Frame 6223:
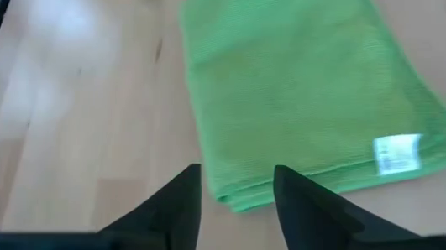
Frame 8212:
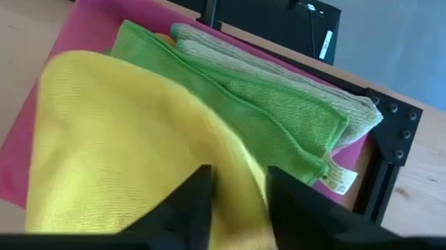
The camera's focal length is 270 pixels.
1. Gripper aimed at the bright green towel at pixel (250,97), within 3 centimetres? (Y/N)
Y.
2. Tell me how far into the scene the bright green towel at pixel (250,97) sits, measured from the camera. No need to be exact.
Approx. 20 centimetres.
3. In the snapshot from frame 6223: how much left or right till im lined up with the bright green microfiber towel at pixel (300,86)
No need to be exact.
Right by 5 centimetres.
